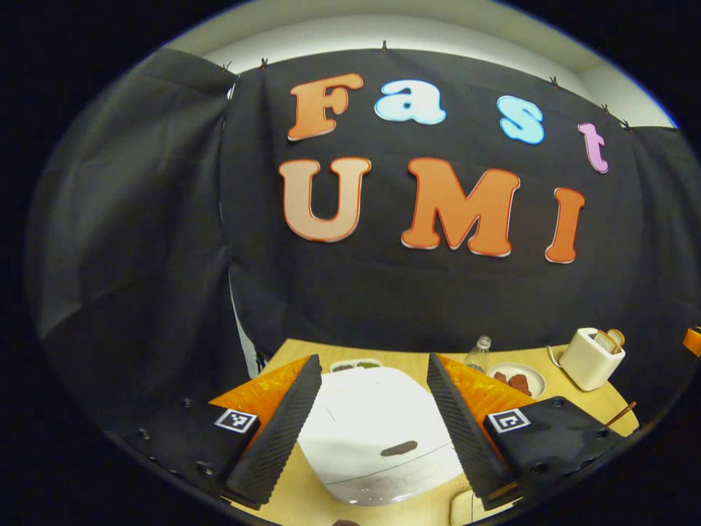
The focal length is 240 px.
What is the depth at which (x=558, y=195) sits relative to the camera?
0.515 metres

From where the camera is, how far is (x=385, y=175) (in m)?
0.639

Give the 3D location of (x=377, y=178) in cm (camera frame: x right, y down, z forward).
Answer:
(7.5, -28.4, 64.6)

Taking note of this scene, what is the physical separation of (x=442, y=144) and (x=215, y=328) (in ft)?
3.500

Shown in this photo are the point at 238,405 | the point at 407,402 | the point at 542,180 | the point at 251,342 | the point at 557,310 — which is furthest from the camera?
the point at 251,342

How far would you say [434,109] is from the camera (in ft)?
1.805

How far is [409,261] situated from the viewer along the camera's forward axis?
0.689m

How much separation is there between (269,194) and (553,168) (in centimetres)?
100.9

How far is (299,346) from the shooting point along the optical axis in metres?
0.727

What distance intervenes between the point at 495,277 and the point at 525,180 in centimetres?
37.8

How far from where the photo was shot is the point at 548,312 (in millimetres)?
615

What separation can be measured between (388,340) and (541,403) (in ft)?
2.513

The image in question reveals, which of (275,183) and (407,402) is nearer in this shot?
(407,402)

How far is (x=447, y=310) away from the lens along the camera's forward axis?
0.700 metres

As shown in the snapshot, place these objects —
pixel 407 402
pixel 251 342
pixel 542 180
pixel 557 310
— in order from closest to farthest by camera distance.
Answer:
pixel 407 402, pixel 542 180, pixel 557 310, pixel 251 342

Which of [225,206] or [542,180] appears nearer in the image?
[542,180]

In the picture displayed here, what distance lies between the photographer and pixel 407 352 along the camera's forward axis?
2.317 feet

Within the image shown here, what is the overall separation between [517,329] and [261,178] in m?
1.120

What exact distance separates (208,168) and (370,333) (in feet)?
2.988

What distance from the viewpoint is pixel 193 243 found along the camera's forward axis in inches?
26.50

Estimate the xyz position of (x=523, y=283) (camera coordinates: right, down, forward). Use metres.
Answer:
(0.572, 0.075, 0.620)

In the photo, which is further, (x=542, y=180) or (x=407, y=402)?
(x=542, y=180)

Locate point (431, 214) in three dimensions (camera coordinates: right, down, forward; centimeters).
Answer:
(23.2, -16.1, 63.4)
